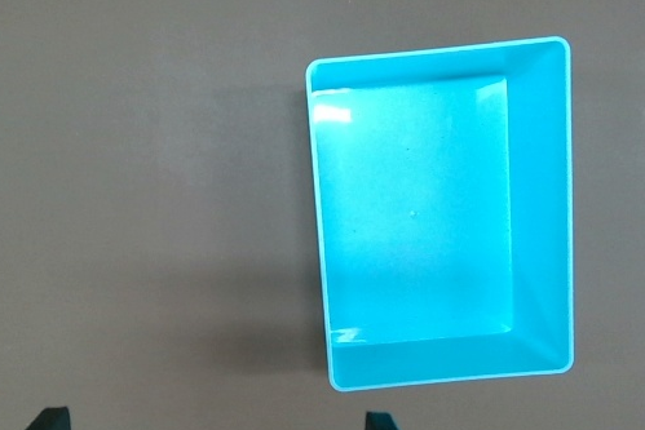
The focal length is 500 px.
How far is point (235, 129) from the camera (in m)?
0.562
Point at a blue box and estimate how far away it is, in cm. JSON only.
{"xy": [442, 143], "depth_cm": 56.0}
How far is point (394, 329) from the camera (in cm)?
58.5
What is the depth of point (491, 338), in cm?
57.3
